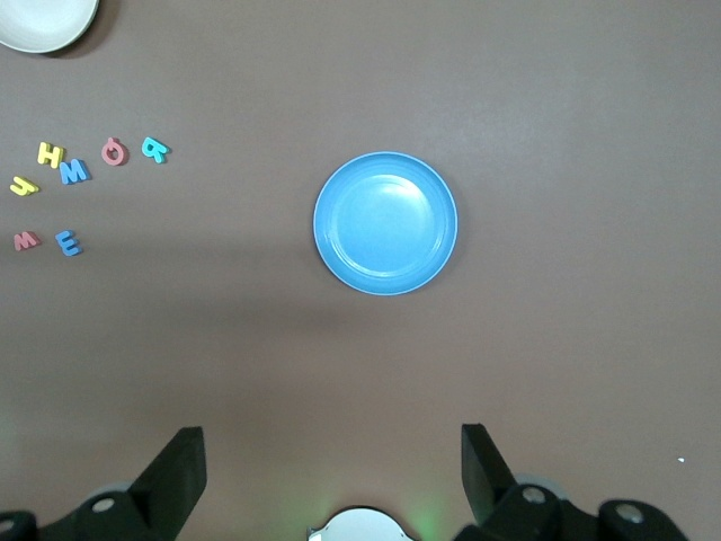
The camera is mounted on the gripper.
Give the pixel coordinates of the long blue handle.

not in the image

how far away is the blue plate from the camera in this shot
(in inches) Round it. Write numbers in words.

twenty-four inches

